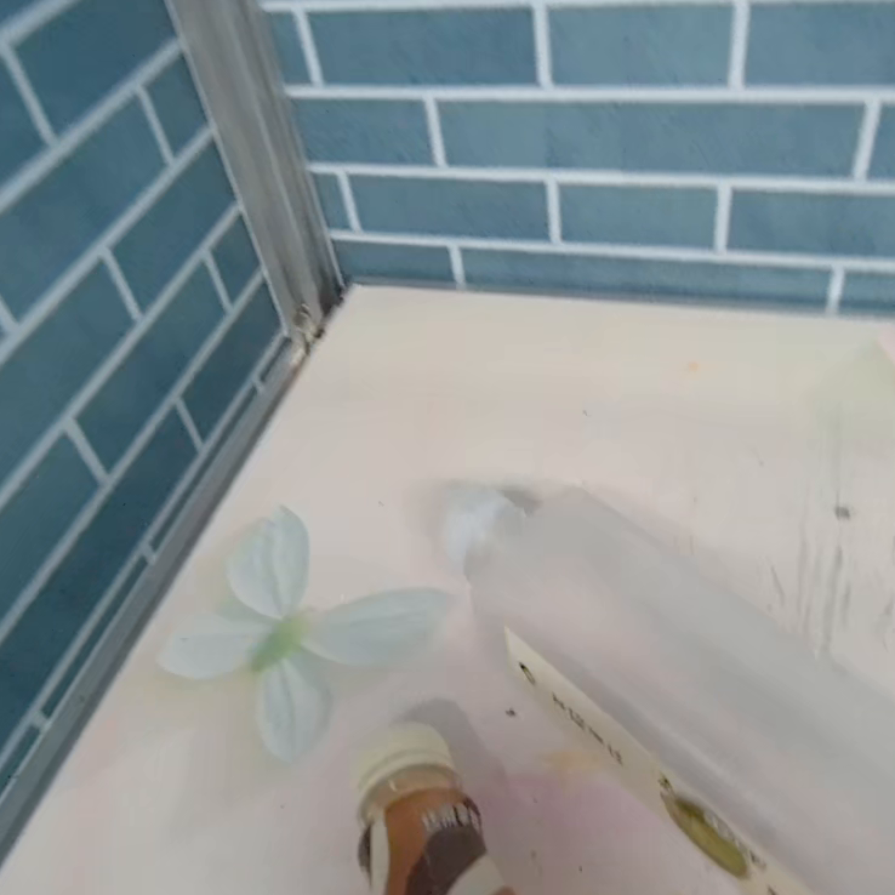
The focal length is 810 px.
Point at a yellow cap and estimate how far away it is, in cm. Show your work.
Pixel: (410, 745)
Edges: (356, 770), (444, 739)
Size in the image = √((444 - 356)² + (770 - 739)²) = 93 px
Actual size ≈ 3.0 cm
Depth = focal length × actual size / size in the image = 810 × 3.0 / 93 = 26.1 cm
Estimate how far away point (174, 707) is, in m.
0.309
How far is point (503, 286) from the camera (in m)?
0.472
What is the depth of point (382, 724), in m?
0.294
